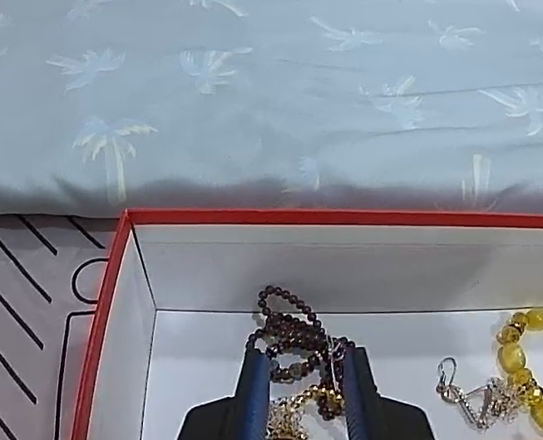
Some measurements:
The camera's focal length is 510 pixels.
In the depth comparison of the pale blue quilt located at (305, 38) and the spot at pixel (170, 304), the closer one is the spot at pixel (170, 304).
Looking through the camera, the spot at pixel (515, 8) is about 15.3 inches away.
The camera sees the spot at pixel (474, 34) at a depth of 13.4 inches.
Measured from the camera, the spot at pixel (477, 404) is 7.7 inches away.
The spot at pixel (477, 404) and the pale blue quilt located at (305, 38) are 9.4 inches apart.
